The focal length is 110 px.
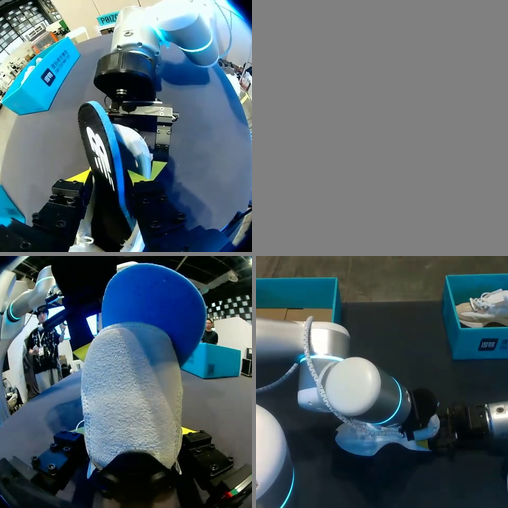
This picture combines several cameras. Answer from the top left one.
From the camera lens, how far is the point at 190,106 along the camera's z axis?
0.733 feet

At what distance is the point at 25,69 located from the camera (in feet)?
1.190

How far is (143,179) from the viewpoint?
0.091 meters

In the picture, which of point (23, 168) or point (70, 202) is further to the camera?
point (23, 168)

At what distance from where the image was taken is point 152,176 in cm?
12.9

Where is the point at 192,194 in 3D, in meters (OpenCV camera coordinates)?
(0.127, 0.120, 0.147)

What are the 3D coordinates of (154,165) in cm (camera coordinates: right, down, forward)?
(3.8, 5.0, 13.4)

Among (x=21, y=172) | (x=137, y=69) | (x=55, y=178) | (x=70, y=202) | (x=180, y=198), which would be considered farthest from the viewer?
(x=21, y=172)

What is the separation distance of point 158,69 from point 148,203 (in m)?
0.334

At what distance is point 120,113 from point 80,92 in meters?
0.224

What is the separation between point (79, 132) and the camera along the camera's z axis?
25.1 cm

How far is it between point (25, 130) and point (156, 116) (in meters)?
0.476

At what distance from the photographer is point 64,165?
0.217 m

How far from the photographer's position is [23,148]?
0.270 m

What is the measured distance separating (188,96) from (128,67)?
0.211 metres

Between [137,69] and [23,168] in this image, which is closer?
[137,69]

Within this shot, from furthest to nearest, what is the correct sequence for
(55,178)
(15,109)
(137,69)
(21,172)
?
1. (15,109)
2. (21,172)
3. (55,178)
4. (137,69)

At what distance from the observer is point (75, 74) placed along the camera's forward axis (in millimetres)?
379

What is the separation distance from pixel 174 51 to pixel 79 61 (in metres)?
0.428

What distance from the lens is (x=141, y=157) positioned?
114 mm

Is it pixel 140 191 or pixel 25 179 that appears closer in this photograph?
pixel 140 191

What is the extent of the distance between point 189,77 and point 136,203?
0.327 m

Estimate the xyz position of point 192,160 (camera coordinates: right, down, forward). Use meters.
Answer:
(0.128, 0.062, 0.176)
